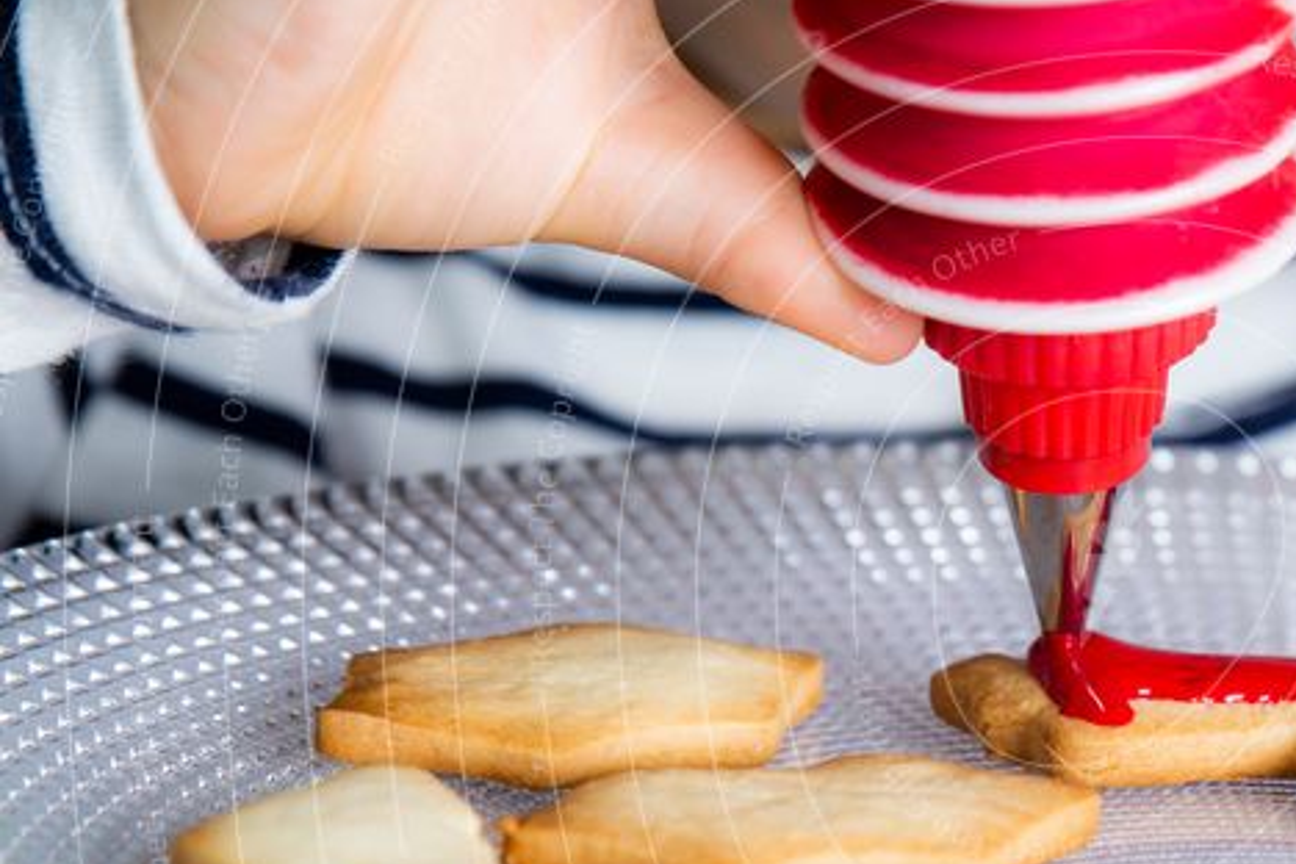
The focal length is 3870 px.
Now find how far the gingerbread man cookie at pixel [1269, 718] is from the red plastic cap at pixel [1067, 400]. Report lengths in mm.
75 mm
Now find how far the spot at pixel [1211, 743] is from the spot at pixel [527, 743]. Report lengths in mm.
76 mm
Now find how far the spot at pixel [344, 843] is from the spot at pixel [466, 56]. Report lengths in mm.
86 mm
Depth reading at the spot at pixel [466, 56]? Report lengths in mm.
419 mm
